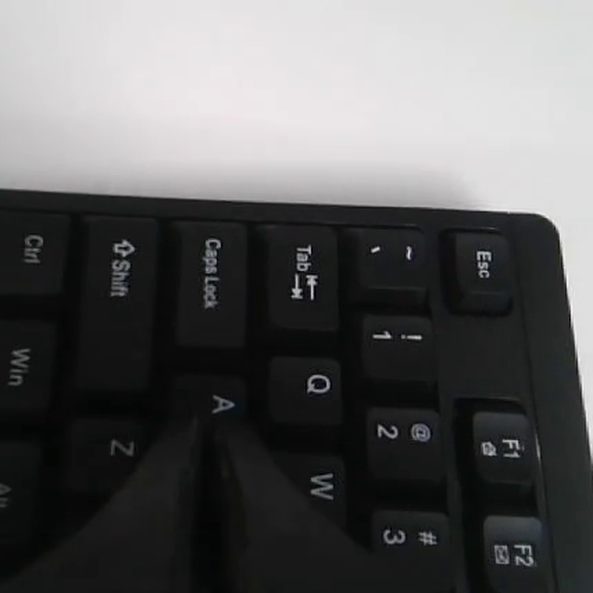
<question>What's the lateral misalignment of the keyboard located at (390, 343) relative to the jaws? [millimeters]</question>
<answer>Approximately 38 mm right.</answer>
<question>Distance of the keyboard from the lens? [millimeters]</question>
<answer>Close to 138 mm.</answer>
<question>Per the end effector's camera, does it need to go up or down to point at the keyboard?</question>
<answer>Direction: up.</answer>
